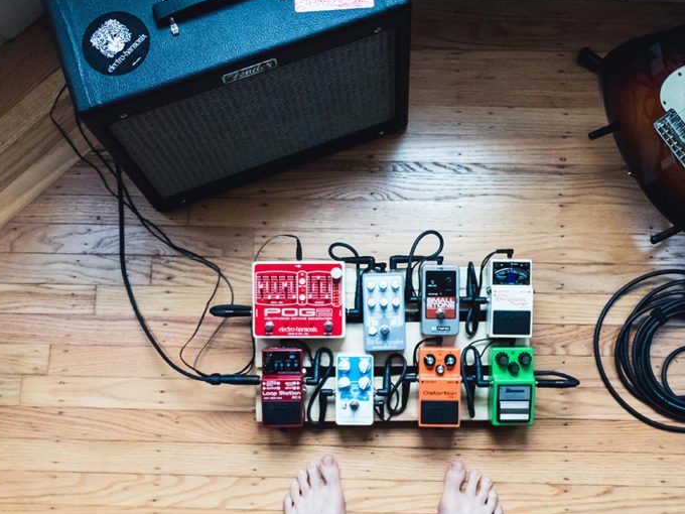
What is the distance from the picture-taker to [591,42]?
1734 millimetres

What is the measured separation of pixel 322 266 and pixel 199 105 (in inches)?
14.5

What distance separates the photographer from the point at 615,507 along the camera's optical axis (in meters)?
1.48

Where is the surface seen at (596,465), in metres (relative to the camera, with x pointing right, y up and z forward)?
(0.52, -0.42, 1.50)

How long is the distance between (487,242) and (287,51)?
2.00 ft

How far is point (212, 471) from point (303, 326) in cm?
37

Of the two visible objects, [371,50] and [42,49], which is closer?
[371,50]

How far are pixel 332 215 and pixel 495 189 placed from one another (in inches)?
14.2

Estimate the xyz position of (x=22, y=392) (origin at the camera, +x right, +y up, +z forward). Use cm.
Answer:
(-66, -28, 161)

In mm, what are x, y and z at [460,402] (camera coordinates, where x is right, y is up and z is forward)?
(237, -291, 1494)

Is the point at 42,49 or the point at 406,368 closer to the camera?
the point at 406,368

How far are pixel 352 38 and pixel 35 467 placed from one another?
3.47 feet

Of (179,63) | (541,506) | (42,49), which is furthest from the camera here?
(42,49)

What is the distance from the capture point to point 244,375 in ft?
4.95

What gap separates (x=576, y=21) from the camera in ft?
5.75

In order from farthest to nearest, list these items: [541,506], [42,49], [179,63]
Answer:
[42,49] → [541,506] → [179,63]

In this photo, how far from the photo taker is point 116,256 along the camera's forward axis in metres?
1.66

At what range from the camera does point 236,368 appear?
1.59 meters

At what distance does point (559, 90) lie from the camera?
1.70 m

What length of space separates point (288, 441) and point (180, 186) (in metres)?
0.57

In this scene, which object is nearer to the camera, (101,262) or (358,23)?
(358,23)

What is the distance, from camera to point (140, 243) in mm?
1662

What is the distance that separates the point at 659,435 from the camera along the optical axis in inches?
59.1
